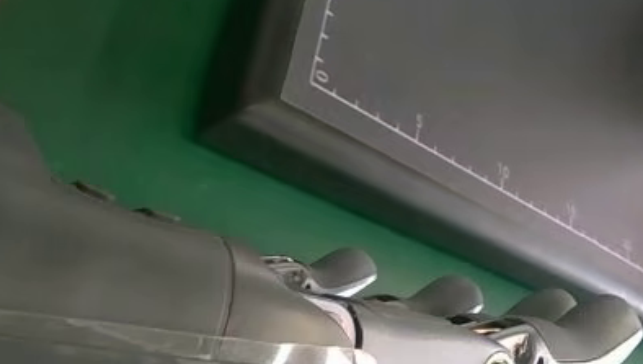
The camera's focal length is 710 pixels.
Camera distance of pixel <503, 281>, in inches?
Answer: About 12.5 inches.
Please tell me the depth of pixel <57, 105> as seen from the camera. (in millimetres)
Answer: About 215 millimetres.
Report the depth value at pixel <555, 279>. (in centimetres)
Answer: About 30.6 centimetres.
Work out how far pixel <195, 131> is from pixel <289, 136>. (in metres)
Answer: About 0.032 metres.
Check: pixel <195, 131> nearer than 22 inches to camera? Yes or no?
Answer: Yes.
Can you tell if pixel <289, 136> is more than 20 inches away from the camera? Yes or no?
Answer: No.
